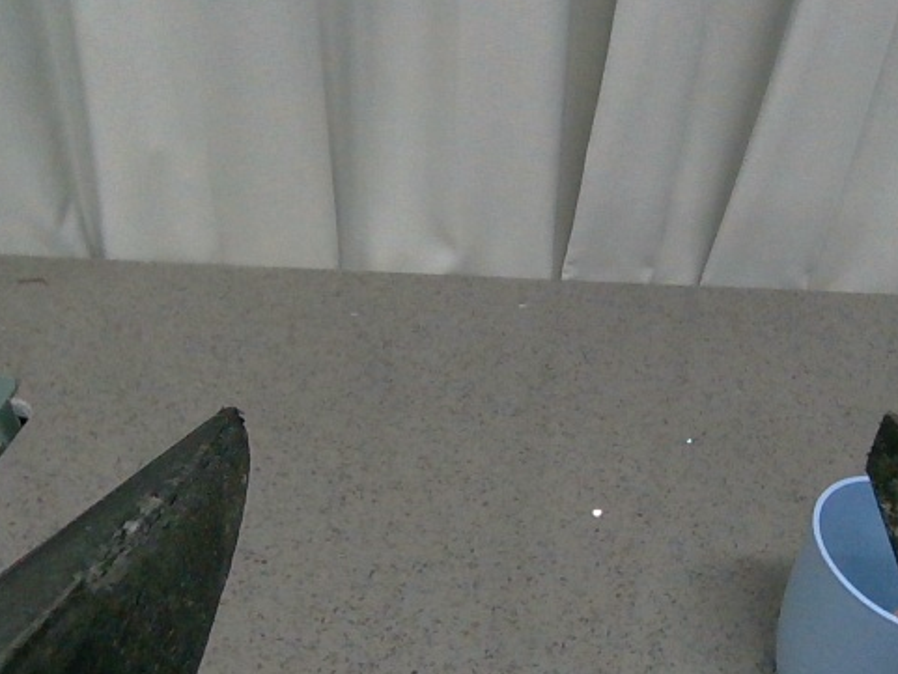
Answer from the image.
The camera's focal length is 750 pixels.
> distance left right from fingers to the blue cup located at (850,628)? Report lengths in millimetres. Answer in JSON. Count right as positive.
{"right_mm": 141}
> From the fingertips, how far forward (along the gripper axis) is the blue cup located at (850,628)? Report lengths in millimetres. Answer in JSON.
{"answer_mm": 116}
